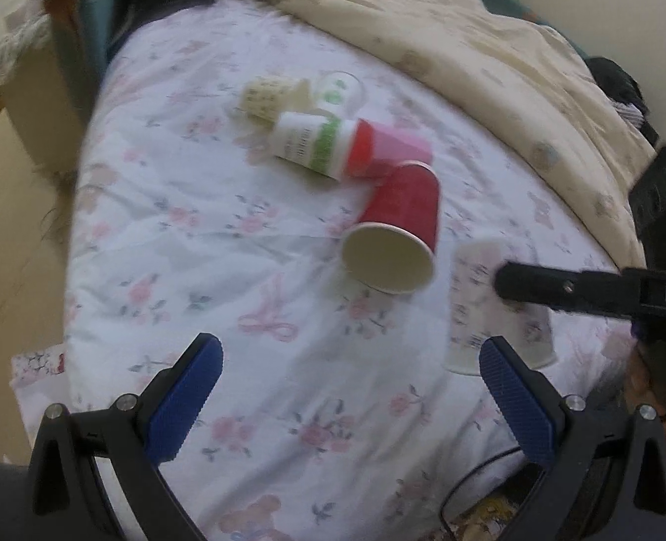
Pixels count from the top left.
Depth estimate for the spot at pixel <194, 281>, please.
9.8in.
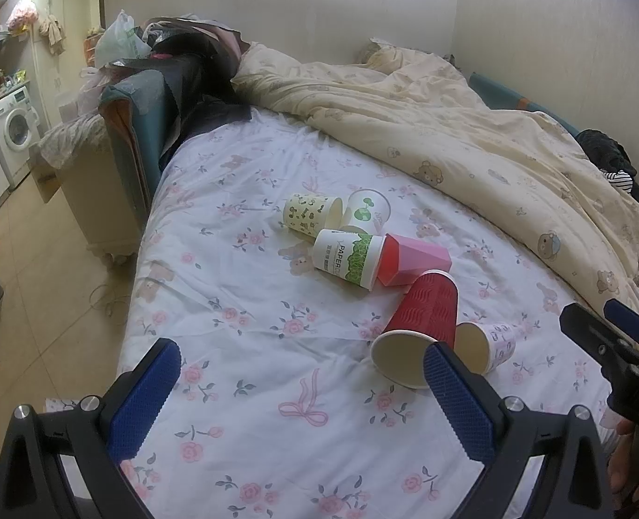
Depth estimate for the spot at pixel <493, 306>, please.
14.7in.
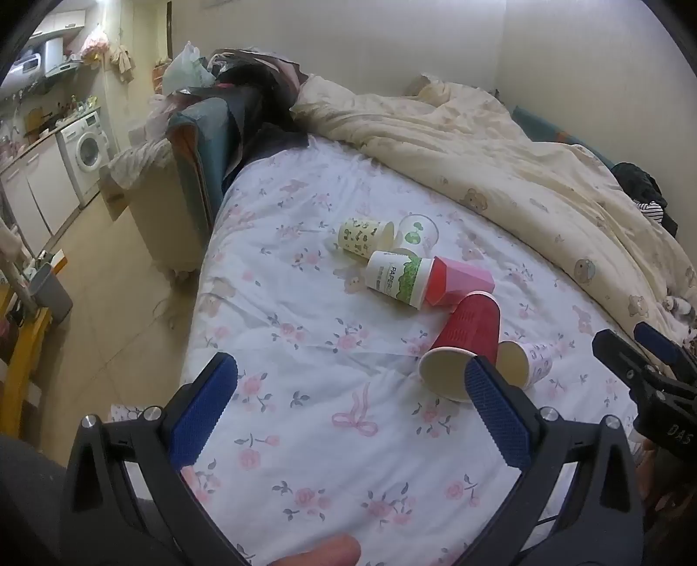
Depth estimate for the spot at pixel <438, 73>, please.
47.3in.
